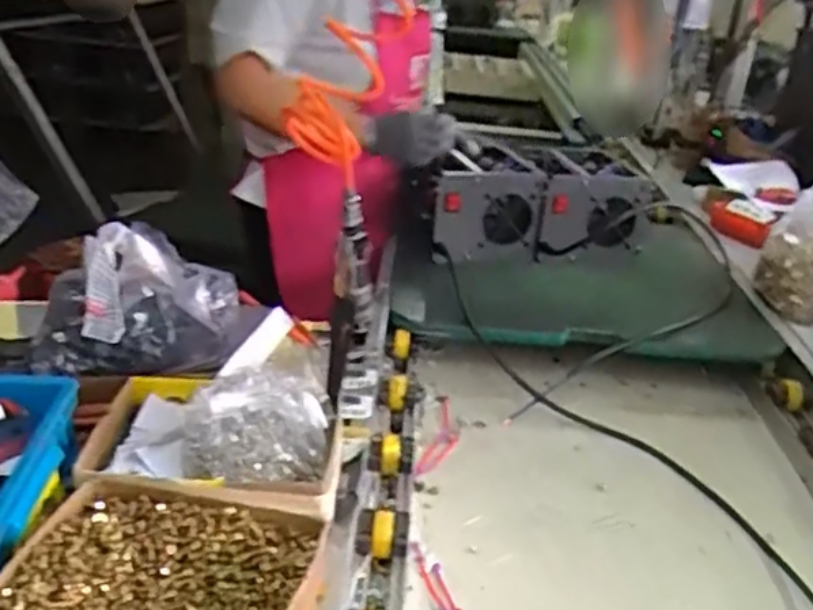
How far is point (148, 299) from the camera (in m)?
0.901
